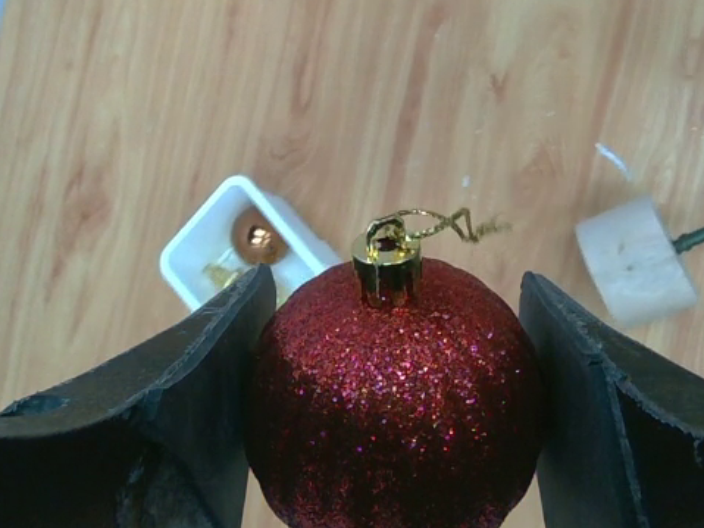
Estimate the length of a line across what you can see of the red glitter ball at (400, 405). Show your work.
Physical span: about 5.3 cm
Edge pixels: (284, 522), (504, 302)
Apparent span = sqrt((504 - 284)^2 + (522 - 302)^2) = 311 px
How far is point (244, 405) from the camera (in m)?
0.11
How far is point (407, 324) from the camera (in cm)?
10.4
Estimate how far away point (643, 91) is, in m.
0.44
